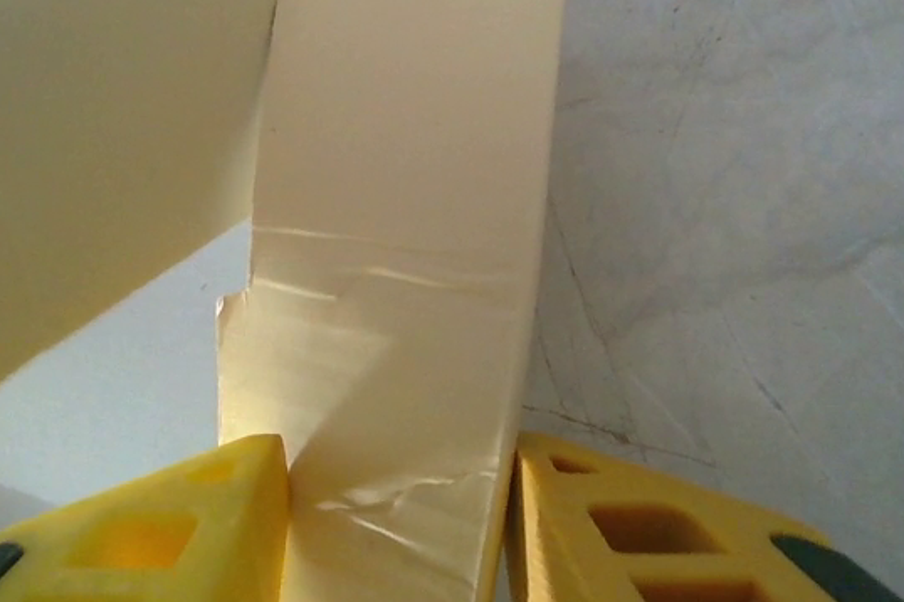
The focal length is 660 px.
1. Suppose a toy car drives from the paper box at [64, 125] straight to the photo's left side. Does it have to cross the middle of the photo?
No
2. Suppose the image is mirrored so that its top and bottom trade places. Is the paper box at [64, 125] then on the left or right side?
Left
